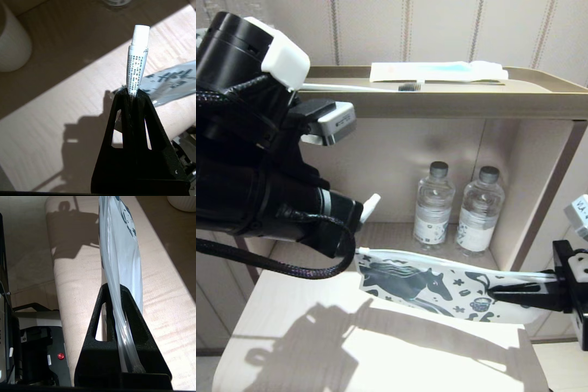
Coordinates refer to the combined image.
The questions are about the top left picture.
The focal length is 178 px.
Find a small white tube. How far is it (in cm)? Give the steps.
Location: (137, 56)
Endpoints: (132, 99), (141, 25)
Size in the image = √((141 - 132)² + (99 - 25)²) = 75 px
Real size ≈ 4.7 cm
Depth = focal length · real size / size in the image = 178 · 4.7 / 75 = 11.2 cm
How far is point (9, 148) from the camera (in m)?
0.30
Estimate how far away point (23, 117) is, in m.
0.31
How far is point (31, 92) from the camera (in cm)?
31.5
